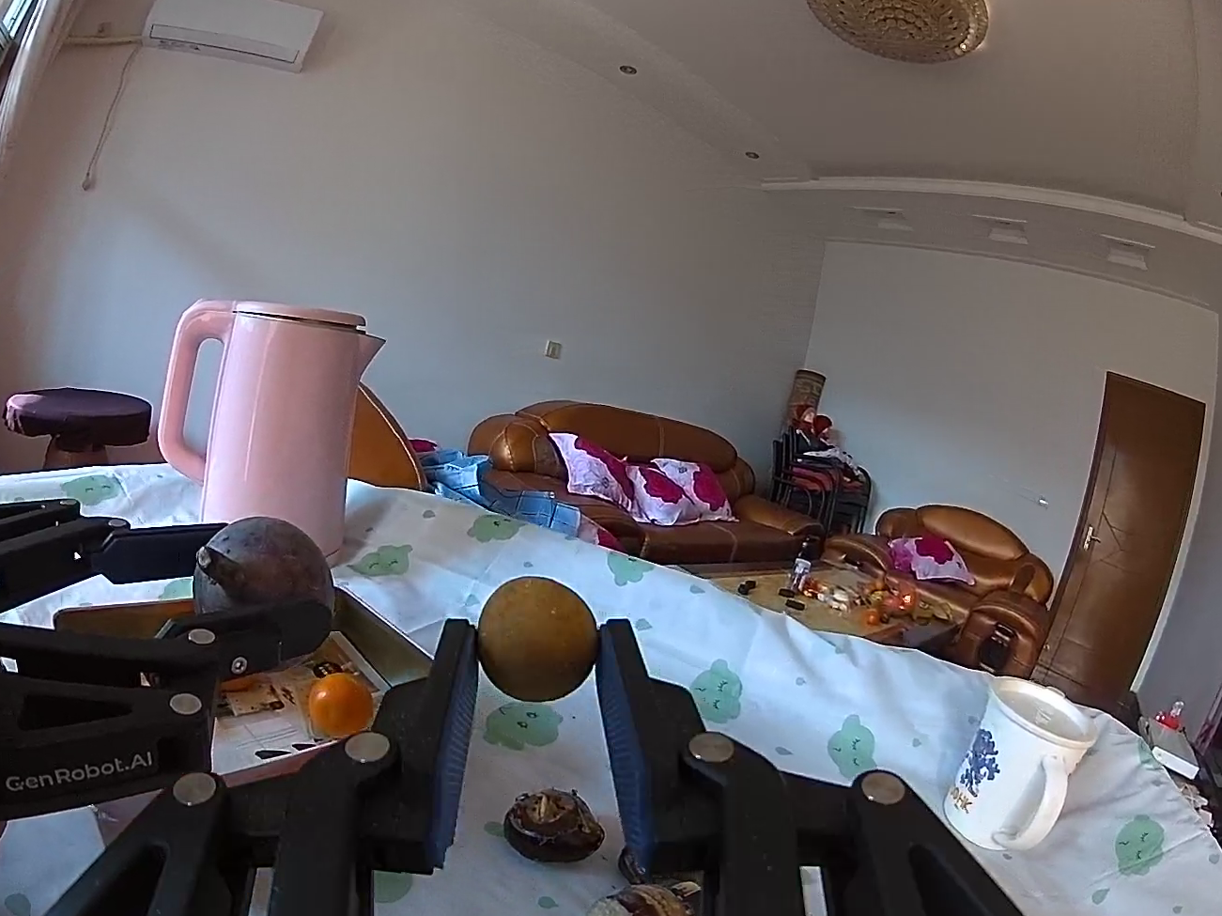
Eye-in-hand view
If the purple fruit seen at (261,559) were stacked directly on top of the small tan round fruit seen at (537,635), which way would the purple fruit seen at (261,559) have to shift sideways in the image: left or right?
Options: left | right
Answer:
right
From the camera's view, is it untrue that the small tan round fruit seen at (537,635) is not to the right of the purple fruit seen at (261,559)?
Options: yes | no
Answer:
yes
